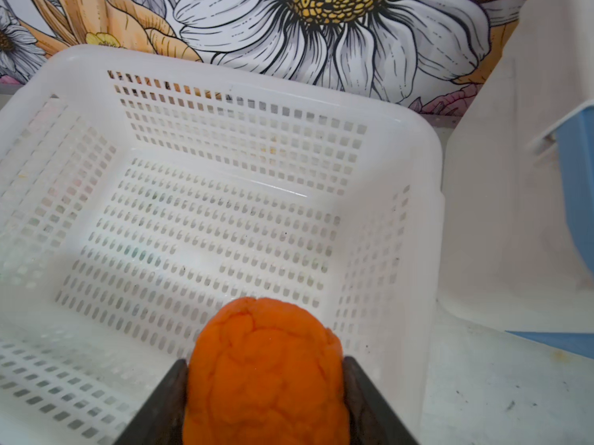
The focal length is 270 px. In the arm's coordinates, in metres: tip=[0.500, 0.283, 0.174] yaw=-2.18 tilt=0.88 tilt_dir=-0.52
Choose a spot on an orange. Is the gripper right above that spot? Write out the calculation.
Orange: at (266, 381)
Where the gripper would land: (264, 369)
Offset right in the picture ~ 0.003 m
Offset up in the picture ~ -0.001 m
Picture right, in the arm's axes = (cos(yaw), sin(yaw)) = (cos(-2.18), sin(-2.18)) = (-0.572, -0.820)
Picture up, in the arm's axes = (-sin(yaw), cos(yaw)) = (0.820, -0.572)
Move = offset right * picture right + offset up * picture up = 0.003 * (-0.572, -0.820) + (-0.001) * (0.820, -0.572) = (-0.003, -0.002) m
New position = tip + move = (0.500, 0.283) + (-0.003, -0.002) = (0.497, 0.281) m
Distance to move = sqrt((-0.003)**2 + (-0.002)**2) = 0.004 m
Lined up (within 0.02 m)? 0.004 < 0.02, so yes
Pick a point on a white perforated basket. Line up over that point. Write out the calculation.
White perforated basket: at (160, 187)
Where the gripper would land: (264, 369)
Offset right in the picture ~ -0.141 m
Offset up in the picture ~ 0.162 m
Picture right, in the arm's axes = (cos(yaw), sin(yaw)) = (cos(-2.18), sin(-2.18)) = (-0.572, -0.820)
Picture up, in the arm's axes = (-sin(yaw), cos(yaw)) = (0.820, -0.572)
Move = offset right * picture right + offset up * picture up = -0.141 * (-0.572, -0.820) + 0.162 * (0.820, -0.572) = (0.213, 0.023) m
New position = tip + move = (0.500, 0.283) + (0.213, 0.023) = (0.713, 0.306) m
Distance to move = sqrt(0.213**2 + 0.023**2) = 0.214 m
Lined up before the move (within 0.02 m)? 0.214 >= 0.02, so no
